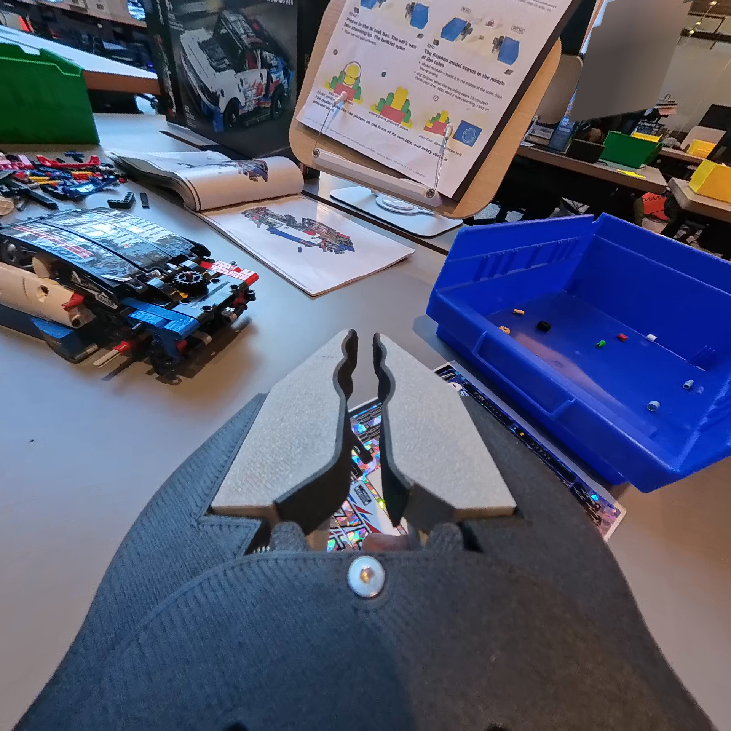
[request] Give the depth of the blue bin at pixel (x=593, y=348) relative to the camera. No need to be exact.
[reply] 0.35 meters
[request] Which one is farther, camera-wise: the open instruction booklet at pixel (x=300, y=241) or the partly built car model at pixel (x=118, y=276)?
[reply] the open instruction booklet
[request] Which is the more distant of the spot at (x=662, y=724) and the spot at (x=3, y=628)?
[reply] the spot at (x=3, y=628)
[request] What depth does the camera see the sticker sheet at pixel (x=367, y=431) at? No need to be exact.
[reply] 0.22 meters
